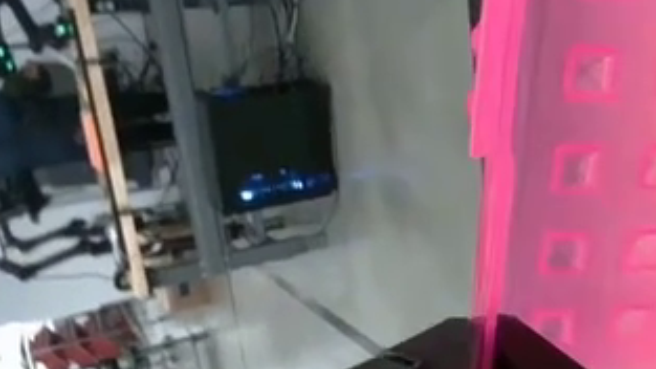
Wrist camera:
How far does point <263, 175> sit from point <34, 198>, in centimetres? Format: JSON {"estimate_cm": 123.3}
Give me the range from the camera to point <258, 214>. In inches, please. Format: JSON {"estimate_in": 127.9}
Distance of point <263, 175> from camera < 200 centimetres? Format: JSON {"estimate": false}
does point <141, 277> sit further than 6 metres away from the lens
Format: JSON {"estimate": false}
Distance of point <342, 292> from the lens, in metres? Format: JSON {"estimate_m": 3.080}
